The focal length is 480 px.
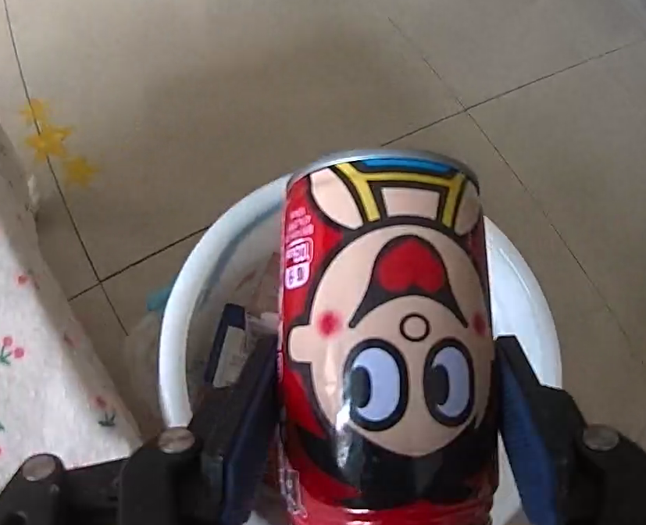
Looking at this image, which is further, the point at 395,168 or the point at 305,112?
the point at 305,112

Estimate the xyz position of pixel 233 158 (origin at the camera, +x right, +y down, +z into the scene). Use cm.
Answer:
(-10.8, -12.2, 55.9)

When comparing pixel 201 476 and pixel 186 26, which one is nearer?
pixel 201 476

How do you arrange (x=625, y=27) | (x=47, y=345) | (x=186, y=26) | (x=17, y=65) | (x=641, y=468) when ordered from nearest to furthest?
(x=641, y=468), (x=47, y=345), (x=17, y=65), (x=186, y=26), (x=625, y=27)

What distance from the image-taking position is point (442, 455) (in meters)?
0.09

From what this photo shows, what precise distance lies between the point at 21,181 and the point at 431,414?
39.7 cm

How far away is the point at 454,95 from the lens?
2.368ft

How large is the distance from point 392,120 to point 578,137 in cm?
41.0

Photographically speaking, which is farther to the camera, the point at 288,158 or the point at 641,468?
the point at 288,158

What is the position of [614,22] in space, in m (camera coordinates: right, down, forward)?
(0.861, -0.720, 1.115)

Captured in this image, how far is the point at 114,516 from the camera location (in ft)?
0.23

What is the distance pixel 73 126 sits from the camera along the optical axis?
50.9 centimetres

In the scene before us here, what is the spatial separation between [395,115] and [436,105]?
0.277 ft

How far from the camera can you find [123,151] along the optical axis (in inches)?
20.39

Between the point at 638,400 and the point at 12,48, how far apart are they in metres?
1.06

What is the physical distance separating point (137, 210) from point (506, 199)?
0.51 meters

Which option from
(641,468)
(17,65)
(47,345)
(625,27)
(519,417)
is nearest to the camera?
(641,468)

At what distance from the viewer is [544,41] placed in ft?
2.95

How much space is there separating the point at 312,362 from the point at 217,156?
0.50 meters

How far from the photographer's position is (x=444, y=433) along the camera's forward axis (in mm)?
86

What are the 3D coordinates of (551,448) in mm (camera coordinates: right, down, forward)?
(38, 32, 71)

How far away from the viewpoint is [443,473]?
3.36 inches

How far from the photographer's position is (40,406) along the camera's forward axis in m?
0.14
